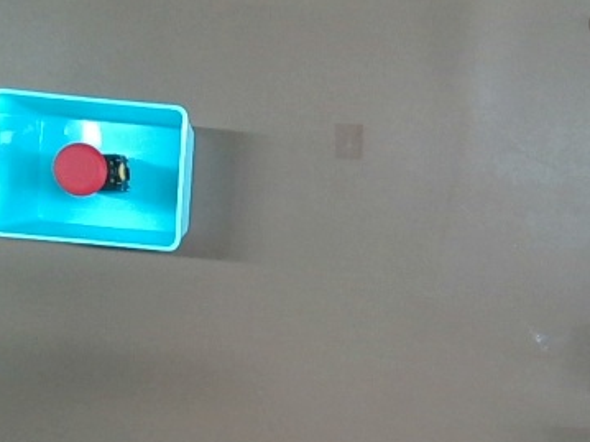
Does the red button near 78,168 lie farther from the camera than pixel 227,439?

No.

the depth at pixel 271,171, in centimetres? Roughly is fine.

56 cm.

What's the camera depth reading for pixel 500,263, in centimetres? Roughly is fine.

56 cm.

From where this photo was taken, how far away is pixel 508,32, in centimetres? Roughly is fine.

55 cm.

How far back from the lens is pixel 199,260, in centimetres? Roughly is fine.

56 cm.

camera to pixel 421,235 distance pls
[centimetres] Roughly is fine.

56 cm.

